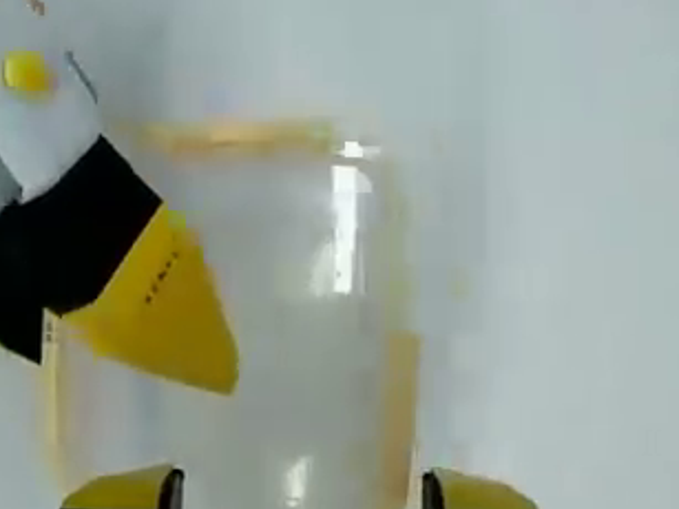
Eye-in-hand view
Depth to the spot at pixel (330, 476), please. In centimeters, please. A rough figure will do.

19

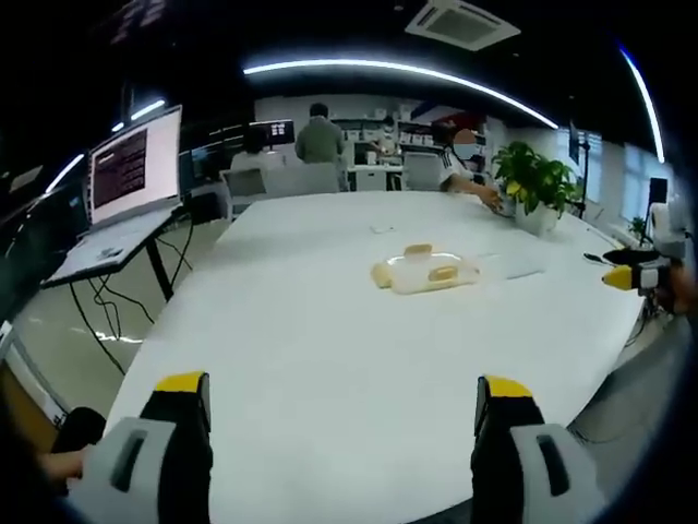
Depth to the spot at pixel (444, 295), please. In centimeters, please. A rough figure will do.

35

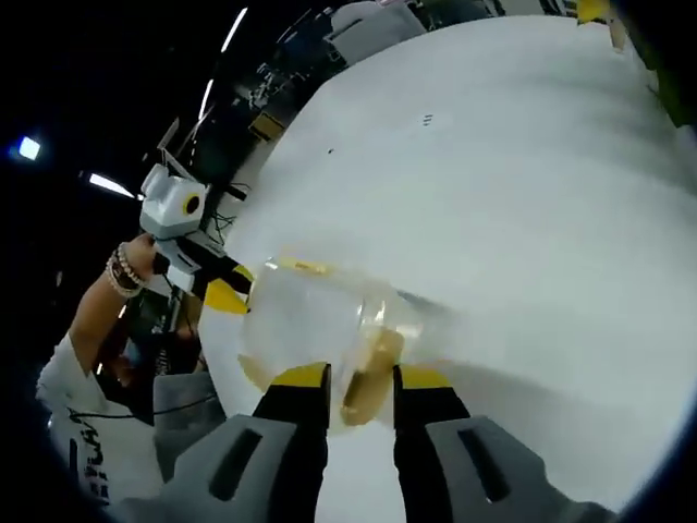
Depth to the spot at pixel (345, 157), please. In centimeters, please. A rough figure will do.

37

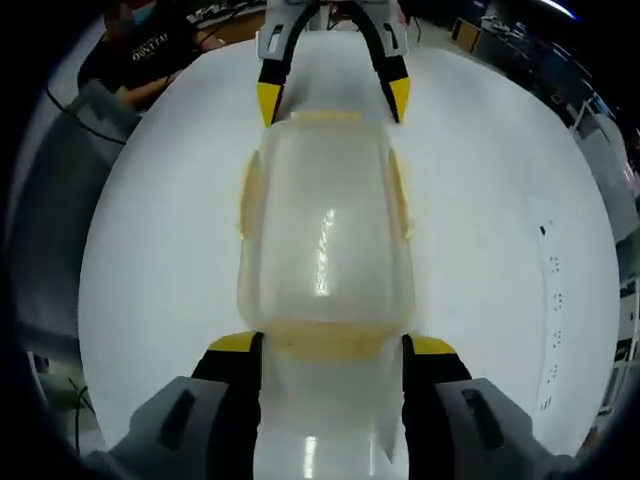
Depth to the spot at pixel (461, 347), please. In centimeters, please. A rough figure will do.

12

